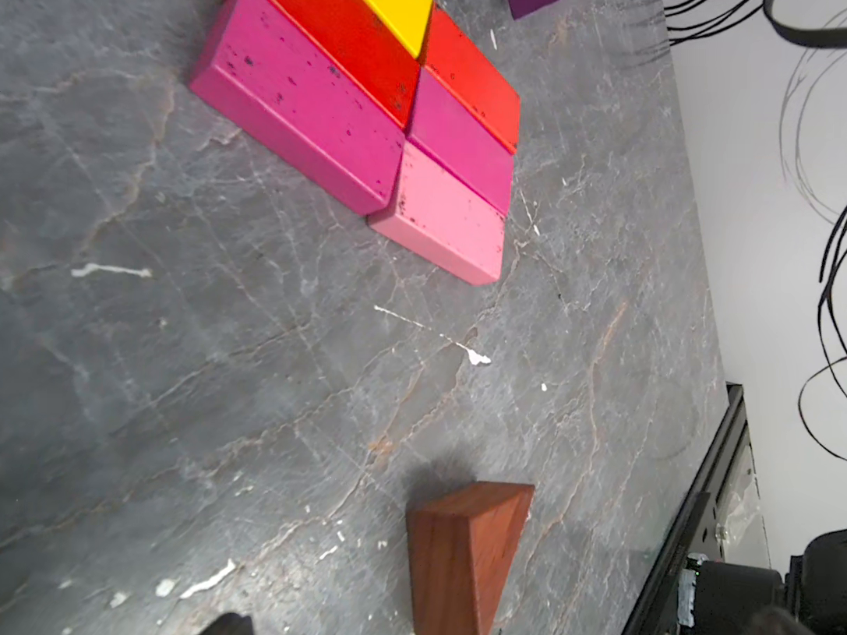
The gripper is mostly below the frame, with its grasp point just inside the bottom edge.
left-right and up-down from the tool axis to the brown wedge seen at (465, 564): Left: 1.0 centimetres; down: 5.0 centimetres
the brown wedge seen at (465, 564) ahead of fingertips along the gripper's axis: 5.8 centimetres
